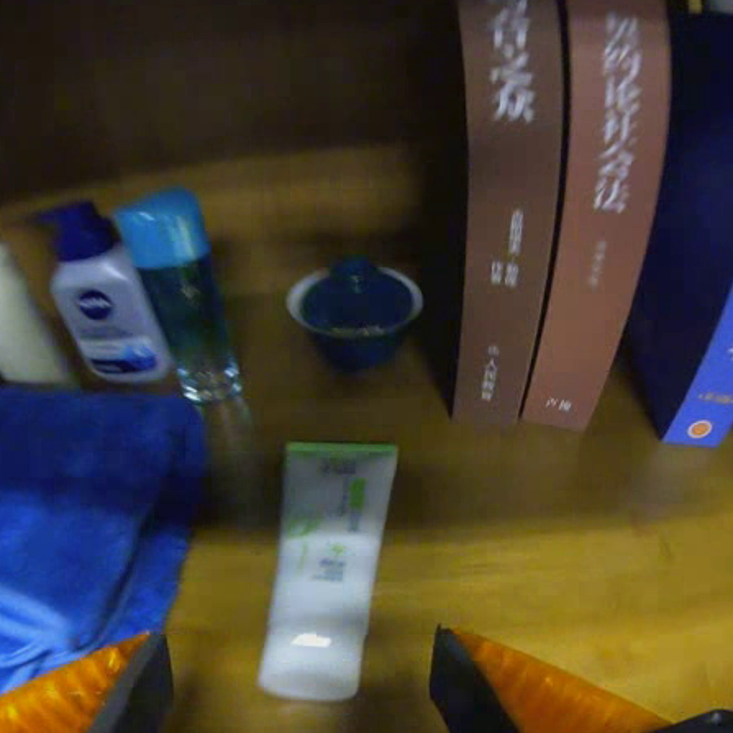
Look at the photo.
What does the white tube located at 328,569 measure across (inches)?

~1.7in

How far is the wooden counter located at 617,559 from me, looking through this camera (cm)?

~20.4cm

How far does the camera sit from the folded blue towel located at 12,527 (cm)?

~18.3cm

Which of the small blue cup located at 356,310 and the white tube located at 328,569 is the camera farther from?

The small blue cup

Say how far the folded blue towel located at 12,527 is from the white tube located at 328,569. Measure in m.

~0.131m

